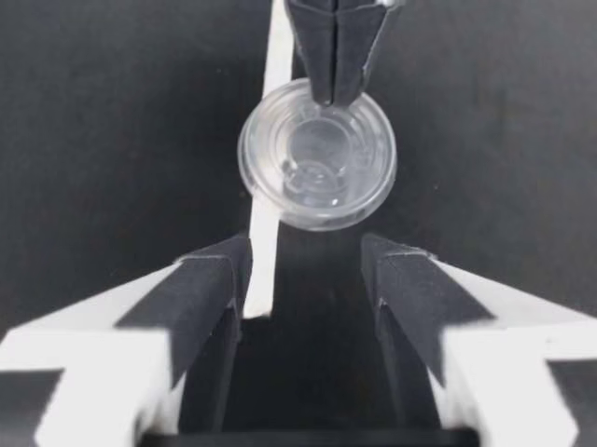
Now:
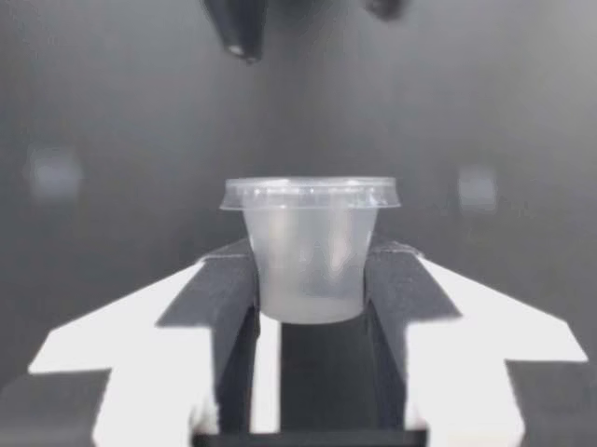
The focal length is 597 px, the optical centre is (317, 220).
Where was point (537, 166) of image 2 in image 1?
out of view
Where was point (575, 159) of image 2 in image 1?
out of view
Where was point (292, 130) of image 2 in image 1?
out of view
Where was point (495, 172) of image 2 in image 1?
out of view
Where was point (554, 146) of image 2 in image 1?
out of view
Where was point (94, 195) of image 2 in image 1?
out of view
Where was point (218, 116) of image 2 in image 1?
out of view
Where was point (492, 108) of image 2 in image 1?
out of view
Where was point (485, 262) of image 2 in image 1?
[552, 40]
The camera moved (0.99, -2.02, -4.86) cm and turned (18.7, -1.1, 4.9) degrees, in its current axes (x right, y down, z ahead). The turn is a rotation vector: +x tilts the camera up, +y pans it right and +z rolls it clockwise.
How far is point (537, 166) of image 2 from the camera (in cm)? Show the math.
Same point in image 1: out of view, so can't triangulate
Estimated depth ≈ 31.2 cm
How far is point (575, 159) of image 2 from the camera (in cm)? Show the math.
Same point in image 1: out of view, so can't triangulate
Estimated depth ≈ 31.5 cm
